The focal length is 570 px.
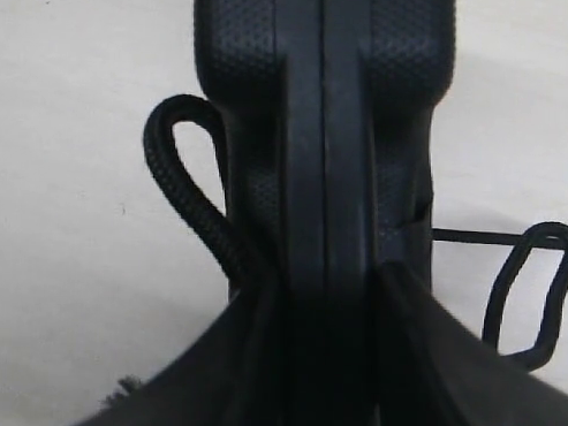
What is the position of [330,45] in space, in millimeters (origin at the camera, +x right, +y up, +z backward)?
(9, 34, -112)

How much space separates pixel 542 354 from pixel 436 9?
0.263 m

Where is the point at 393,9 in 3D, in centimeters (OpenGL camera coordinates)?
(2.2, 4.1, -11.2)

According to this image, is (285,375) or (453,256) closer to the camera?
(285,375)

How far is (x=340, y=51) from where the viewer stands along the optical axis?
0.112m

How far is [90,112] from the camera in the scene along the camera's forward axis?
35.1 cm

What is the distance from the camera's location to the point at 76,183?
0.350m

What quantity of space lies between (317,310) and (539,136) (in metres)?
0.270

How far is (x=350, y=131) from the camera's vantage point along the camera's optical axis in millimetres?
112

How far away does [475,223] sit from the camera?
1.076 feet

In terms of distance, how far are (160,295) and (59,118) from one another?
125 mm

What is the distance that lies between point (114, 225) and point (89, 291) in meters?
0.042

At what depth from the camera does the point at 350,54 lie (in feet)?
0.367

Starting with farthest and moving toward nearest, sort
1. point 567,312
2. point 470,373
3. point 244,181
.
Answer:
point 567,312
point 244,181
point 470,373

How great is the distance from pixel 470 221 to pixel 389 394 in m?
0.277

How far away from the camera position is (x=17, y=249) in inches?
13.86

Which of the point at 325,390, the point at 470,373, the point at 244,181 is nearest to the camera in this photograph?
the point at 470,373

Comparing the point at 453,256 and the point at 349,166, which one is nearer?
the point at 349,166

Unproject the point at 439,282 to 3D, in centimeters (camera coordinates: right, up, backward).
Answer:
(9.0, -4.0, -32.9)

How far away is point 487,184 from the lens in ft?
1.076

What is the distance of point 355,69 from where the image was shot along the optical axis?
0.112 m

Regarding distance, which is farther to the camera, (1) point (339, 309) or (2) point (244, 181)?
(2) point (244, 181)

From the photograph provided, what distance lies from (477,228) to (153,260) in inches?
7.53
